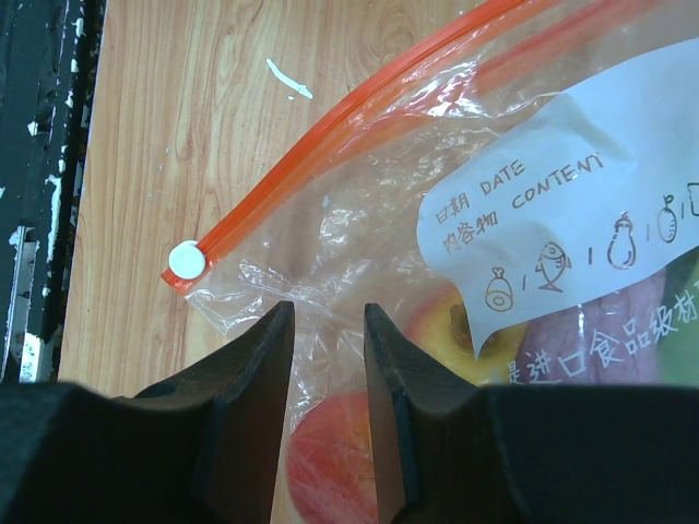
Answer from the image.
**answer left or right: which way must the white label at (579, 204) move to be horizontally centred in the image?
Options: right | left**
left

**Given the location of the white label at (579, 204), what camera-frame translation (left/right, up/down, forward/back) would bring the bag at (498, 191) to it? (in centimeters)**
right: 1.6 centimeters, down: 0.5 centimeters, back: 1.1 centimeters

